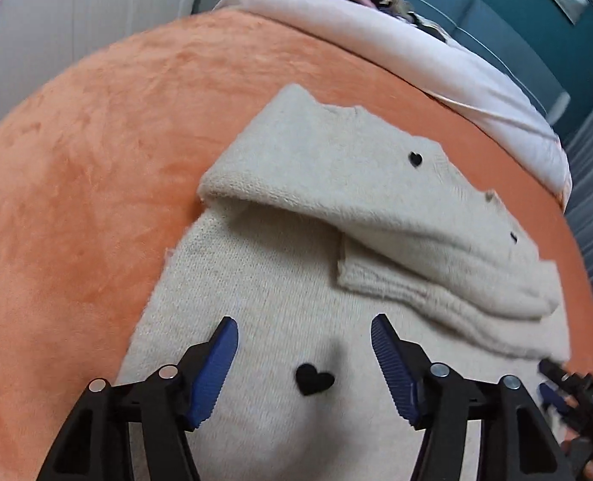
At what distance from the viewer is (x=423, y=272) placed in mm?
163

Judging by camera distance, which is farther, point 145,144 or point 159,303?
point 145,144

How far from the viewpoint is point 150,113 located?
18.8 centimetres

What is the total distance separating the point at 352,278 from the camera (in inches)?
6.04

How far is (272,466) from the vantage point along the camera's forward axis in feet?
0.29

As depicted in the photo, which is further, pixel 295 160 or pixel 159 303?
pixel 295 160

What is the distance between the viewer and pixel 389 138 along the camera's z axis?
0.26 metres

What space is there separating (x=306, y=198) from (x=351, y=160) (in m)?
0.10

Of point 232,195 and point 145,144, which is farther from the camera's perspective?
point 145,144

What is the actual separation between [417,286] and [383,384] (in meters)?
0.07

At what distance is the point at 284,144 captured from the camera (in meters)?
0.17

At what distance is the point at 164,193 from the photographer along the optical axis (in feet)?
0.51

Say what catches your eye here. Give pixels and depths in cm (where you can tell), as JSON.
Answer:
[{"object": "white duvet", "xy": [433, 66], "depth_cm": 52.1}, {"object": "cream knit sweater", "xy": [287, 272], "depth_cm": 14.5}, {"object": "orange blanket", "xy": [81, 178]}, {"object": "black heart", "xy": [313, 379], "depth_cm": 11.7}]

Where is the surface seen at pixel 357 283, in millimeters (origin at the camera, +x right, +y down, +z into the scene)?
(37, 26, 154)

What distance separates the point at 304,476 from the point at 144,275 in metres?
0.13

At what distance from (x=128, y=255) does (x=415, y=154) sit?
29.3cm

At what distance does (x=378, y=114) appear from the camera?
13.54 inches

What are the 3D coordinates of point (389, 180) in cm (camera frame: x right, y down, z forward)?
(8.4, -5.5, 22.3)
